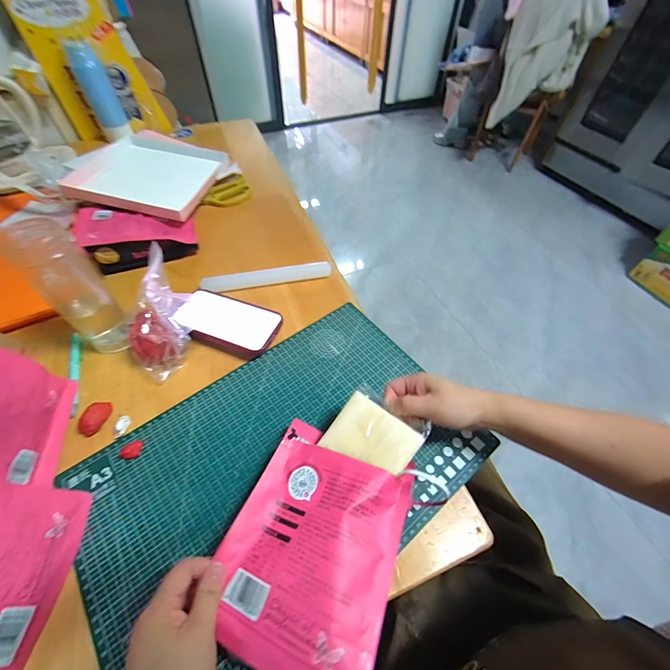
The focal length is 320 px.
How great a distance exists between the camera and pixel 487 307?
1491mm

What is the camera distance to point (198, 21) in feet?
3.624

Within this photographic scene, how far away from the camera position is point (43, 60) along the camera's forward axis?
29.44 inches

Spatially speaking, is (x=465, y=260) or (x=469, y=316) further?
(x=465, y=260)

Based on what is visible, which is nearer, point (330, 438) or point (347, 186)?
point (330, 438)

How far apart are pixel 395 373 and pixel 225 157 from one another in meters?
0.645

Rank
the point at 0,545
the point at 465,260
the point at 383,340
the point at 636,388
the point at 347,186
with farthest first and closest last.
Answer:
the point at 347,186 > the point at 465,260 > the point at 636,388 > the point at 383,340 > the point at 0,545

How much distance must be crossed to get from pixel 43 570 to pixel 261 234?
55.6cm

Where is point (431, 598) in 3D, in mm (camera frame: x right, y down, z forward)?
(106, 288, 348)

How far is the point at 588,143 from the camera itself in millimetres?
1972

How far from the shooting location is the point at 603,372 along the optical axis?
1.340m

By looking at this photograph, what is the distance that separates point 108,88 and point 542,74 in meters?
2.097

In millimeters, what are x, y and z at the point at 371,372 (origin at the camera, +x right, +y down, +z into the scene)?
(52, 53, 456)

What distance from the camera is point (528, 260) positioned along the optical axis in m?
1.736

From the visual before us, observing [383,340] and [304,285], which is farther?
[304,285]

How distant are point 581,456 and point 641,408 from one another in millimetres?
1428

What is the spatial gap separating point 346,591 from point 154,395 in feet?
1.087

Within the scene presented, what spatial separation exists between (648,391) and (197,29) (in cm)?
222.0

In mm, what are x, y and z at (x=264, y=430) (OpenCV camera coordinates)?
(-90, 121, 403)

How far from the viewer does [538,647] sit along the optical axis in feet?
0.693

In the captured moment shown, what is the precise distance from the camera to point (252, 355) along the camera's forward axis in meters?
0.457

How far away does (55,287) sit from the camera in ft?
1.294

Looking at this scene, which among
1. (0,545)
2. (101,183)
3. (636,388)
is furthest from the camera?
(636,388)
